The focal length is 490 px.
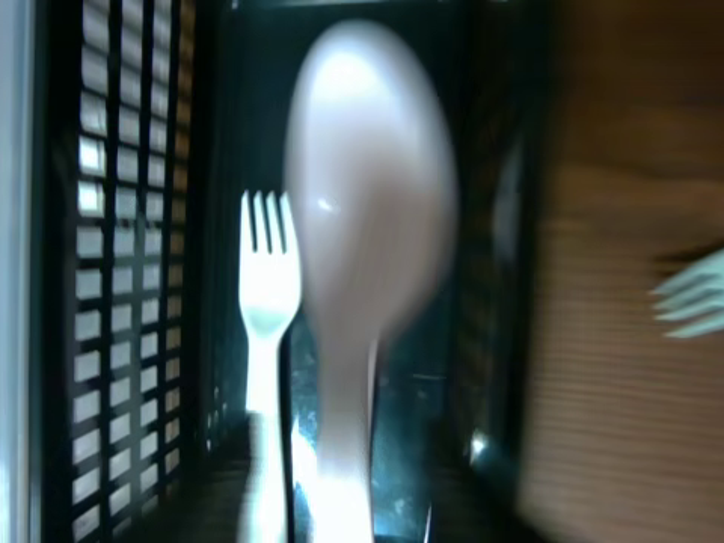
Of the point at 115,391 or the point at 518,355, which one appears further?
the point at 518,355

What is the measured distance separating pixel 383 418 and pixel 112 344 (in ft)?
0.33

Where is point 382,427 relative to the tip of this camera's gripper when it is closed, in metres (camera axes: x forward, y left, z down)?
(0.095, -0.013, 0.026)

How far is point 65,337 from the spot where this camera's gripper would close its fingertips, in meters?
0.09

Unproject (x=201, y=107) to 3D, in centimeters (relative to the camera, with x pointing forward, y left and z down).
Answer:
(18.9, 6.3, -6.4)

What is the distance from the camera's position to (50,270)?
122 mm

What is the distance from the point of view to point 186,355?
190 mm

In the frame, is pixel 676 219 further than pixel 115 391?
Yes

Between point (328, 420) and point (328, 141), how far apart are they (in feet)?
0.35

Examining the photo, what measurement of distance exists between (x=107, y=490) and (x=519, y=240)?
166mm

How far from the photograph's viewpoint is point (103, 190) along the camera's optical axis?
0.14m

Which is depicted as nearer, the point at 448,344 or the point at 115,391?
the point at 115,391

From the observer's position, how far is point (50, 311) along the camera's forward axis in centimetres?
12.3

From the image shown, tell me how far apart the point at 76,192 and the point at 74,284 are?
0.03 meters

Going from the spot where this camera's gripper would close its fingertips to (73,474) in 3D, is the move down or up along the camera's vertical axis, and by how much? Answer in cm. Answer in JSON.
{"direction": "down", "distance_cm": 2.3}

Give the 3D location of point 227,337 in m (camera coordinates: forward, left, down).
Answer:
(0.198, 0.055, 0.027)

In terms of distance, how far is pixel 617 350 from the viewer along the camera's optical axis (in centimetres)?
18.7

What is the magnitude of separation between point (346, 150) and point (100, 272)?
94mm

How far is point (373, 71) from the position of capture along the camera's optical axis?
183 mm

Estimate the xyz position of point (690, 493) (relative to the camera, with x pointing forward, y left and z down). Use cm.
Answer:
(18.7, -12.1, 8.2)

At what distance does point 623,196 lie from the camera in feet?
0.60

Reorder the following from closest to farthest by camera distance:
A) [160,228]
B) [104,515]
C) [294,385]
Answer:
1. [104,515]
2. [160,228]
3. [294,385]

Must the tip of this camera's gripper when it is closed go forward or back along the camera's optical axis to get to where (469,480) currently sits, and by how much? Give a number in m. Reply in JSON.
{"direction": "back", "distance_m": 0.024}

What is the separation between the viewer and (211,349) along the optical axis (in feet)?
0.65

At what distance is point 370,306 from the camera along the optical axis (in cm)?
18.4

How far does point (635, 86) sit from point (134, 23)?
174 mm

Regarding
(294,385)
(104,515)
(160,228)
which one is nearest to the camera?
(104,515)
